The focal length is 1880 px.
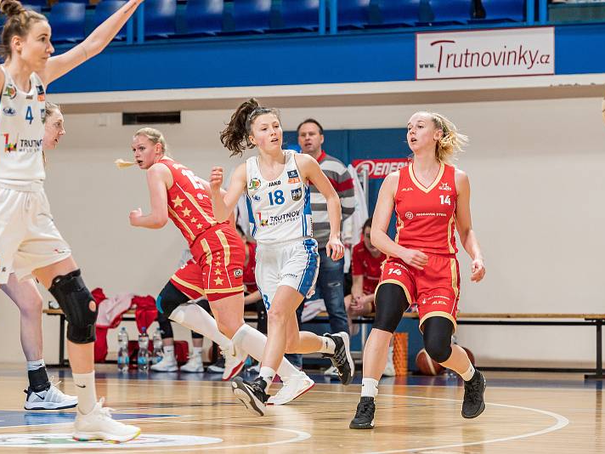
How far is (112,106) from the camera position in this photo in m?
21.5

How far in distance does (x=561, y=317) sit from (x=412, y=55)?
129 inches

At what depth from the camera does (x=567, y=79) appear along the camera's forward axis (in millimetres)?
18605

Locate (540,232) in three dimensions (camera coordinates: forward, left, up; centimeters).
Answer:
(2025, -257, -6)

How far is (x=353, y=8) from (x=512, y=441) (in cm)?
1319

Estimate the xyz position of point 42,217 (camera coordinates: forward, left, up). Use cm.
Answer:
(741, 103, 4)

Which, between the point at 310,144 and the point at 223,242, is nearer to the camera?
the point at 223,242

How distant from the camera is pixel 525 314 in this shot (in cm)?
1829

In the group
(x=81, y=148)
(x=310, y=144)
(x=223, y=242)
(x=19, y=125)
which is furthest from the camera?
(x=81, y=148)

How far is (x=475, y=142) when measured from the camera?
20577 mm

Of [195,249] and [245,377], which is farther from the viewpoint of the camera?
[245,377]

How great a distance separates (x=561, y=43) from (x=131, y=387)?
6.41 m

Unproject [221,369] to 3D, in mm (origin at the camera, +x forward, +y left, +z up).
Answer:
(18477, 798, -1400)

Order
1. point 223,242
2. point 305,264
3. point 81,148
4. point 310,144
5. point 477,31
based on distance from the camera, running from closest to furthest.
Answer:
point 305,264
point 223,242
point 310,144
point 477,31
point 81,148

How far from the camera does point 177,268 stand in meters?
21.7

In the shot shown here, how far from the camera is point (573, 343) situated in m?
19.8

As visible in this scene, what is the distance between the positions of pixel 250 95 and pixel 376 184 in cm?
184

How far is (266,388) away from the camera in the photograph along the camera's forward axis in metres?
9.43

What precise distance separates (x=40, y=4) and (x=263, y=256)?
1348cm

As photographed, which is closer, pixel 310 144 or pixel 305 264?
pixel 305 264

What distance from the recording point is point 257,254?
35.8 feet

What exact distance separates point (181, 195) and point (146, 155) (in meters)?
0.47

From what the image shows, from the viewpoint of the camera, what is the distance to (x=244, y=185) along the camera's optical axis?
10804 millimetres
